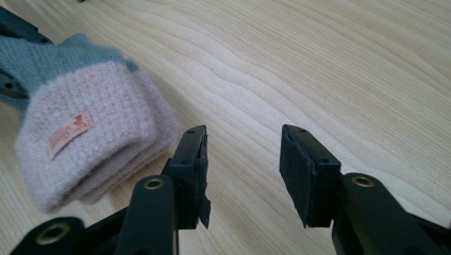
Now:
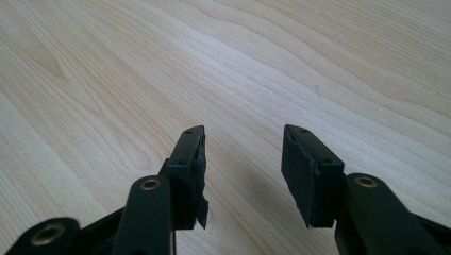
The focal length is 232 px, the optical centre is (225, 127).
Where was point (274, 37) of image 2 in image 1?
[274, 102]
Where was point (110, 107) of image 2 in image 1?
hidden
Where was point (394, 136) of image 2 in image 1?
hidden
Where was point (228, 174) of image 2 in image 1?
[225, 226]
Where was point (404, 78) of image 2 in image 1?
[383, 150]
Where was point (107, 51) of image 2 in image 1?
hidden
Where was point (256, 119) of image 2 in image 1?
[254, 177]
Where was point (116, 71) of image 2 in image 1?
hidden
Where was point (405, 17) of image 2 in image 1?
[386, 95]
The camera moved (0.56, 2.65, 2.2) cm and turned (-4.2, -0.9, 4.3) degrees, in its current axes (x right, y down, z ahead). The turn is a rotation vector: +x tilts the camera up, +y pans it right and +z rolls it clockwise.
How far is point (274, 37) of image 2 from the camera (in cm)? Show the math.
In image 1: (274, 102)
Lens distortion: small
With the camera's turn undone = (274, 102) rotated by (4.2, 0.9, -4.3) degrees = (276, 81)
Disparity in y = 81 - 37 = 44 px
Pixels from centre = 81 - 127 = -46 px
Depth = (focal length · move down - pixels from centre · move ahead) / disparity = (232 · 2.65 - (-46) · 2.2) / 44 = (614.8 - (-101.2)) / 44 = 716 / 44 = 16.3 cm
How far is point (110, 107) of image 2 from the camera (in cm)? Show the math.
In image 1: hidden, so can't triangulate
Depth by eye ≈ 15.9 cm
